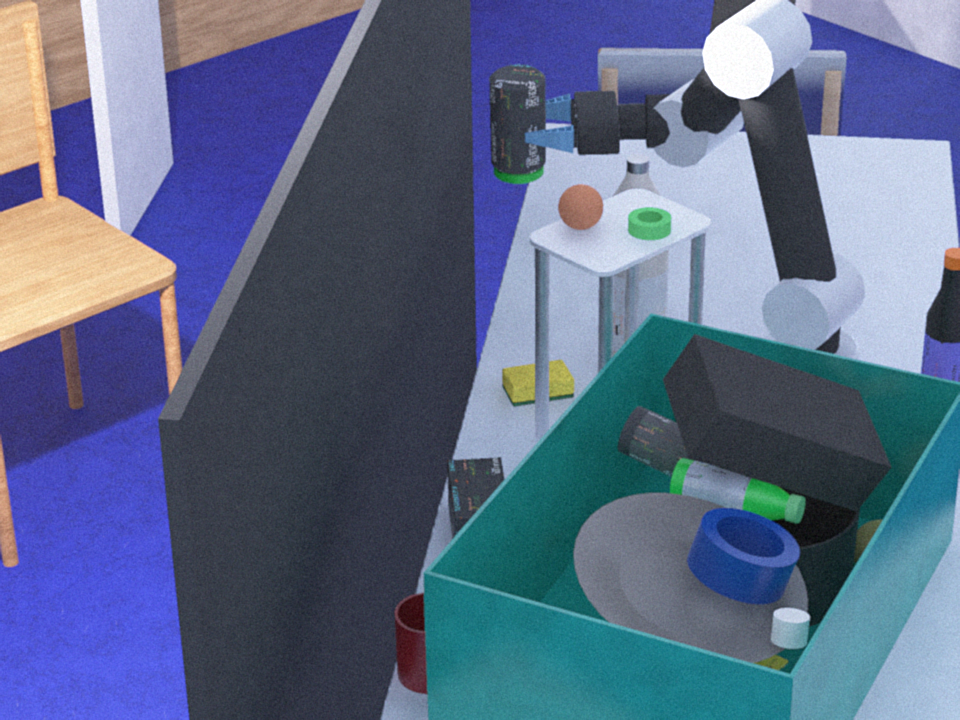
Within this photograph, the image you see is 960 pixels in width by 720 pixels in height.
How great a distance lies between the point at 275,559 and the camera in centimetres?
245.8

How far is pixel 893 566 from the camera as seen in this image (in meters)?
2.451

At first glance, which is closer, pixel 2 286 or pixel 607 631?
pixel 607 631

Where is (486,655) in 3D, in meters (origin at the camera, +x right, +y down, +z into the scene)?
(0.007, 0.305, 2.321)

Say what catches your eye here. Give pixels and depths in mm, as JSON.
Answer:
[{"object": "box", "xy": [775, 423], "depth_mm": 2459}, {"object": "jar", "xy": [516, 119], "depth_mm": 3130}]

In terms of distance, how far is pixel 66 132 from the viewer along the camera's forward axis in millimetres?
5621

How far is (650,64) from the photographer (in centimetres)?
384.1

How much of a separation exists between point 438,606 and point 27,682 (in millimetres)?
1610

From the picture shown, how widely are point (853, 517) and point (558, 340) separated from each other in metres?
0.666

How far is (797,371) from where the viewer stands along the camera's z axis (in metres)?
2.577

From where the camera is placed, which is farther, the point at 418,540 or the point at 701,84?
the point at 418,540

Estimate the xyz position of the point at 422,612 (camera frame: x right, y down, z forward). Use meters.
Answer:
(-0.064, 0.282, 2.515)

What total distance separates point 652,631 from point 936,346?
77.6 centimetres

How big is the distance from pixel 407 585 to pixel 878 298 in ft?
2.698

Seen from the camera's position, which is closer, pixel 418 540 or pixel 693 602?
pixel 693 602

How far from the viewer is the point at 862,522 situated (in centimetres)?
275.2

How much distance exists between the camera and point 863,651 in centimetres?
240.7

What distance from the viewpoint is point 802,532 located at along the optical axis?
2.712 meters
